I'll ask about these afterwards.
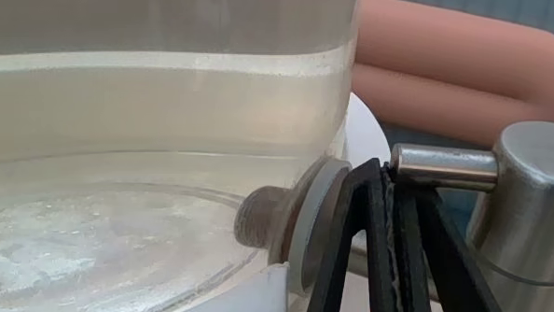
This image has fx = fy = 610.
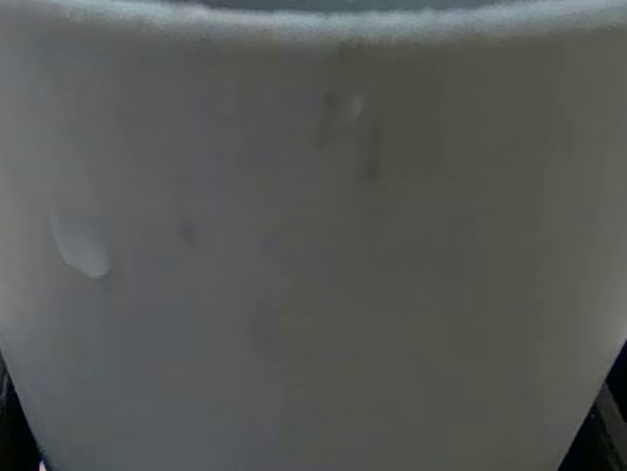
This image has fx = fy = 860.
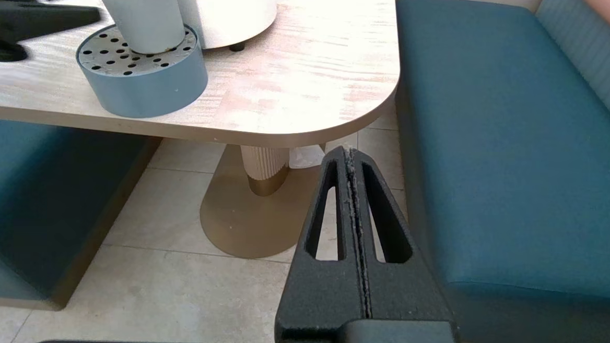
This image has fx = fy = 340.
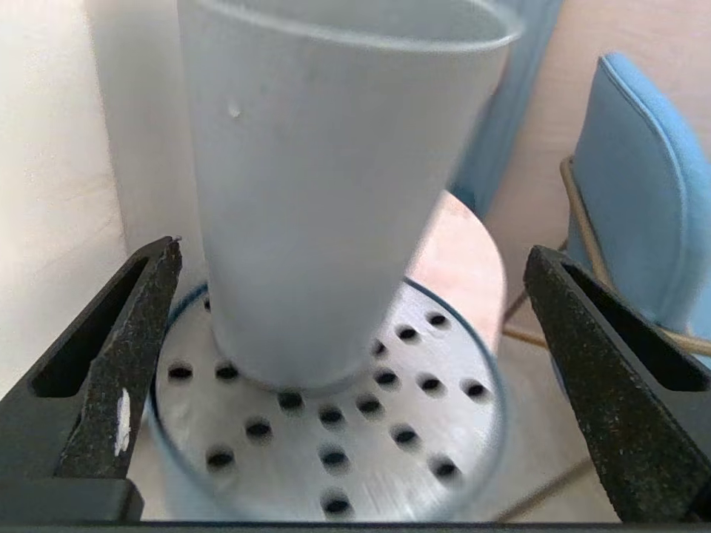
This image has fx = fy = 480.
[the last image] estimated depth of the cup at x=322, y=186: 10.8 cm.
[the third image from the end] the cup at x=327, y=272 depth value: 5.4 cm.
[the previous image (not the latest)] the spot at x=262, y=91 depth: 38.4 cm.
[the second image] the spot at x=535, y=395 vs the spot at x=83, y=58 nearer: The spot at x=83, y=58.
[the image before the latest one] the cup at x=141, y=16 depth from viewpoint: 32.1 cm.
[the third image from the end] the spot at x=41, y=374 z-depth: 7.2 cm.
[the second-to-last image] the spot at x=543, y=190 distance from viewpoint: 65.4 cm.
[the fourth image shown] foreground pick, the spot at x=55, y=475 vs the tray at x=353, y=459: The spot at x=55, y=475.
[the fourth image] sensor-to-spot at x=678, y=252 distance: 54.6 cm.
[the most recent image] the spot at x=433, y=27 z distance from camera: 13.9 cm.
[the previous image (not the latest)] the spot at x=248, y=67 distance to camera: 41.9 cm.
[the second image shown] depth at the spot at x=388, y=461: 7.0 cm.
